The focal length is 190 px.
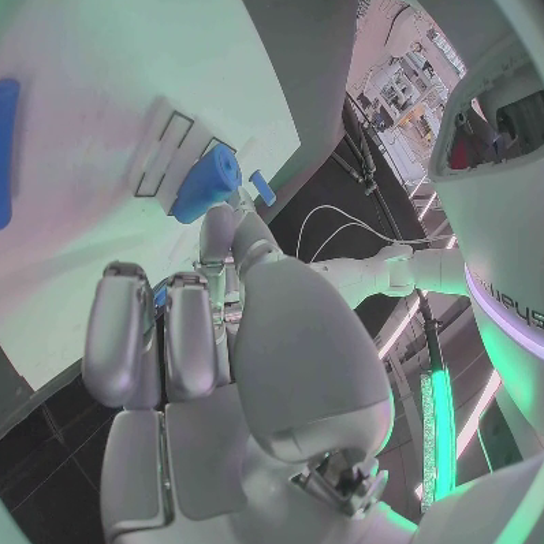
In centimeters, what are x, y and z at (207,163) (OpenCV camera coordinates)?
(-4.5, -6.1, 11.5)

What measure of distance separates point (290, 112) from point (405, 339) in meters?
3.506

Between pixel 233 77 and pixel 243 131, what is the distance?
0.060m

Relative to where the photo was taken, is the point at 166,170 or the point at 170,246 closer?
the point at 166,170

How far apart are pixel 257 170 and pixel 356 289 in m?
0.306

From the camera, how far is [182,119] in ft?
0.295

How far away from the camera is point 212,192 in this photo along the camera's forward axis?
12.2 cm

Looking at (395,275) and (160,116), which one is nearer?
(160,116)

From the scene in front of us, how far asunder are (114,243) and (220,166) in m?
0.108

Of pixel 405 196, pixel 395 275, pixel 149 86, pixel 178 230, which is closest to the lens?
pixel 149 86

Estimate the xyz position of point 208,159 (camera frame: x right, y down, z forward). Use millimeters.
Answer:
(-44, -64, 115)

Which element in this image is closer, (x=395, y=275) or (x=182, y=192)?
(x=182, y=192)

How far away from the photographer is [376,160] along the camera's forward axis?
125.5 centimetres

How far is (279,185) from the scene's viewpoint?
407 millimetres

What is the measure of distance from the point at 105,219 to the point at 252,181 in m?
0.182

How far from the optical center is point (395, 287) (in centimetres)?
43.3

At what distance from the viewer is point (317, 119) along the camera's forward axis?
0.912 ft

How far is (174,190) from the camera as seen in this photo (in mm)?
123

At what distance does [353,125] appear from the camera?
0.563 meters

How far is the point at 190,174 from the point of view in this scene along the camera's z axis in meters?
0.120

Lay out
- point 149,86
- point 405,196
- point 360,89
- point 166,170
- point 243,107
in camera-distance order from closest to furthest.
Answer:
point 149,86 → point 166,170 → point 243,107 → point 405,196 → point 360,89

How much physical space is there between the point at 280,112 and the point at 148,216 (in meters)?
0.166

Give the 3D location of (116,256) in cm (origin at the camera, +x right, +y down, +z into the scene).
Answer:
(-14.5, -1.2, 13.4)
